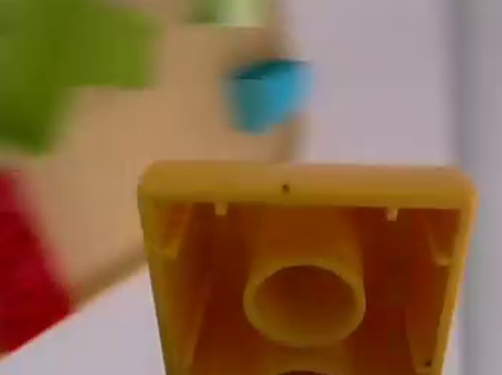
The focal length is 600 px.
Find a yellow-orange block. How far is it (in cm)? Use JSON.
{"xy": [307, 194], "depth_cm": 6.1}
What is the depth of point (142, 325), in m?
0.296
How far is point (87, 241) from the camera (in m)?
0.262
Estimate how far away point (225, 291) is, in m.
0.078
